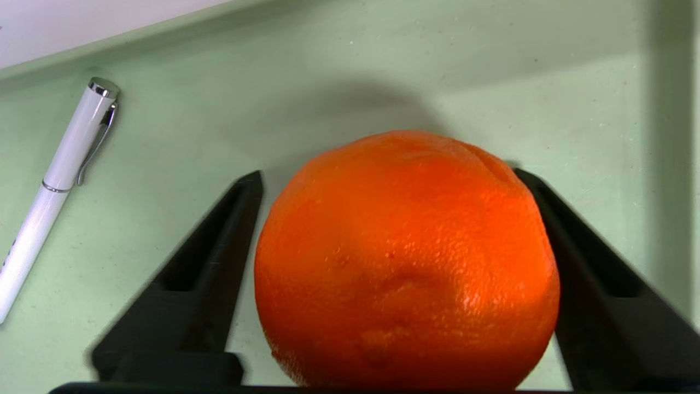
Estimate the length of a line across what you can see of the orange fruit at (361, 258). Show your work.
True size ≈ 6.0 cm
Opposite edges: (255, 256), (554, 262)
Size in the image = √((554 − 255)² + (262 − 256)²) = 299 px
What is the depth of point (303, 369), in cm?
6.7
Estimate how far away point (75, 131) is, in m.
0.128
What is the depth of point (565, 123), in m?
0.117
